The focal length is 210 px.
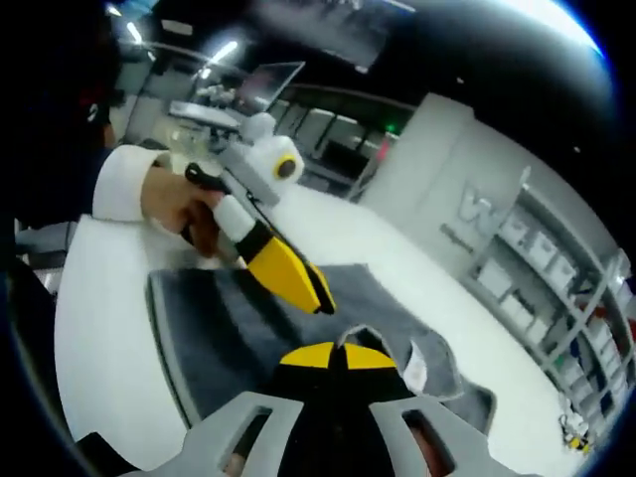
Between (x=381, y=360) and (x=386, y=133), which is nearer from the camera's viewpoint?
(x=381, y=360)

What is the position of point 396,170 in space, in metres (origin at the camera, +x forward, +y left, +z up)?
(2.609, -0.873, 1.026)

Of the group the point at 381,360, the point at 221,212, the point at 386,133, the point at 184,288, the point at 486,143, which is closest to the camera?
the point at 381,360

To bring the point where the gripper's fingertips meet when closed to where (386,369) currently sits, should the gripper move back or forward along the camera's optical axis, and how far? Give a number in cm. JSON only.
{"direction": "back", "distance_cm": 5.0}

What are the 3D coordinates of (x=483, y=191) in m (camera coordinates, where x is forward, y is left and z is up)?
(2.095, -1.928, 0.704)

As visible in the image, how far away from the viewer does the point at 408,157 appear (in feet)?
8.191

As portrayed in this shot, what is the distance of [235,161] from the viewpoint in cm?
15.2

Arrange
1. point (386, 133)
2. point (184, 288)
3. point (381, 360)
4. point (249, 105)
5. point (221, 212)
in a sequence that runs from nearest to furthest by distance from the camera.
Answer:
point (381, 360) < point (221, 212) < point (184, 288) < point (249, 105) < point (386, 133)

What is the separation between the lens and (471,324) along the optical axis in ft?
1.647

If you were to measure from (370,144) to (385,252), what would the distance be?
350.6 cm

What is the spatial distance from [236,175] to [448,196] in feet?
9.149

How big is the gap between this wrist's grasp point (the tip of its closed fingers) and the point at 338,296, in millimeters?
150

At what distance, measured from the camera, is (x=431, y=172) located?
2.360 m

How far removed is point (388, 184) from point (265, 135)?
275.3 cm

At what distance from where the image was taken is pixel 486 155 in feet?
6.607

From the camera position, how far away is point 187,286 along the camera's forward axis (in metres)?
0.156

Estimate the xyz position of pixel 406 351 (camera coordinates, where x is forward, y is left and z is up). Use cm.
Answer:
(22.6, -9.4, -12.9)

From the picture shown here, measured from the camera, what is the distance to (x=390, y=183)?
8.766 ft

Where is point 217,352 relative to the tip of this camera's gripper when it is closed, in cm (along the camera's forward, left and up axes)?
(0.1, 9.7, -2.5)

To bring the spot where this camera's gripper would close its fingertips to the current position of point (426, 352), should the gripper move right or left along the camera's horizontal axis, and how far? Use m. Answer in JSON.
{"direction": "right", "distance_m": 0.108}

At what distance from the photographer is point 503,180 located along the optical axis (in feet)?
6.286

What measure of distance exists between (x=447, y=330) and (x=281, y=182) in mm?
432

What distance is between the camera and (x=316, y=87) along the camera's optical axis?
13.404 ft

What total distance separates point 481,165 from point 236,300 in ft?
9.823

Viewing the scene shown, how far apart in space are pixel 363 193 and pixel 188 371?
9.719ft

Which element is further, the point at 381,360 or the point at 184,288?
the point at 184,288

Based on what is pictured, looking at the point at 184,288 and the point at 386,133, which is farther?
the point at 386,133
